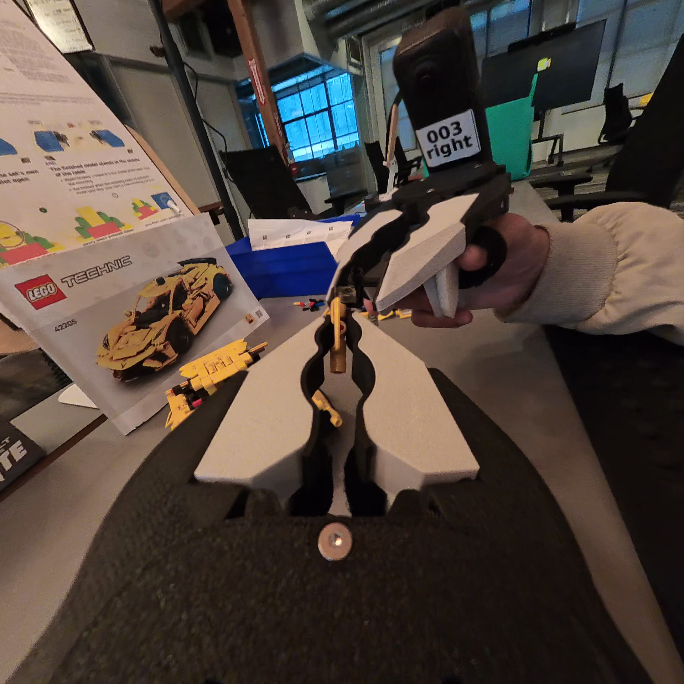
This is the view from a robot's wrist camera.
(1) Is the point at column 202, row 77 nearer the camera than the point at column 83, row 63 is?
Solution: no
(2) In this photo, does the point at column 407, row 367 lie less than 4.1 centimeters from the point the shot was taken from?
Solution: no
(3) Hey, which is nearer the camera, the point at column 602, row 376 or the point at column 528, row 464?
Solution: Between the point at column 602, row 376 and the point at column 528, row 464, the lens is nearest to the point at column 528, row 464.
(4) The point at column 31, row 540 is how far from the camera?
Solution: The point at column 31, row 540 sits 23.8 centimeters from the camera.
